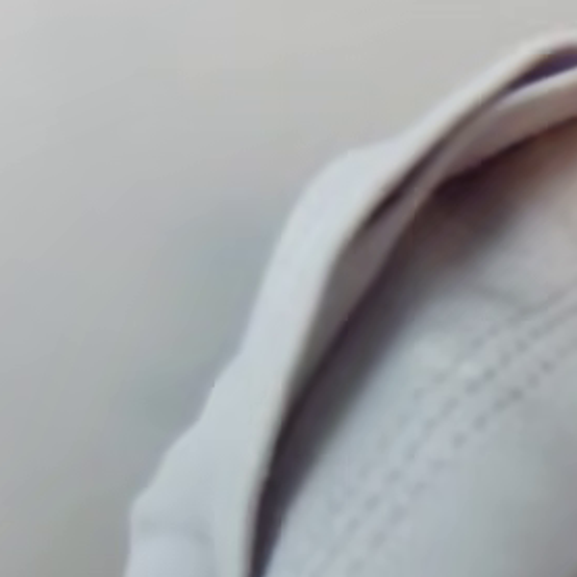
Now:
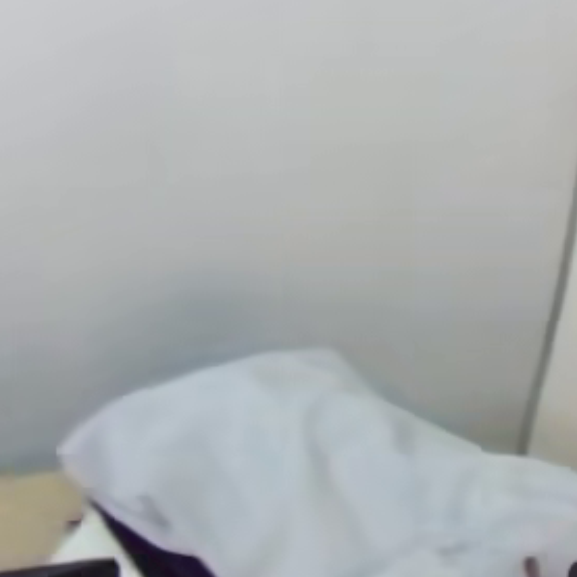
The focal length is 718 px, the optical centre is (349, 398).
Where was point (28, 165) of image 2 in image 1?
out of view
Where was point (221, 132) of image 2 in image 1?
[257, 232]
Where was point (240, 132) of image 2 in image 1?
[286, 224]
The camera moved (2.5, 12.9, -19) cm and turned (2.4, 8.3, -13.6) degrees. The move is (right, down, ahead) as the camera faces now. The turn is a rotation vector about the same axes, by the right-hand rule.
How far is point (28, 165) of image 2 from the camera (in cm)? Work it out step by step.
Same point in image 1: out of view, so can't triangulate
Estimated depth: about 49.8 cm
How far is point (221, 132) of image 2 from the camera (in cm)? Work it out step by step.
Same point in image 1: (257, 232)
Lens distortion: too large to triangulate
Estimated depth: about 53.8 cm
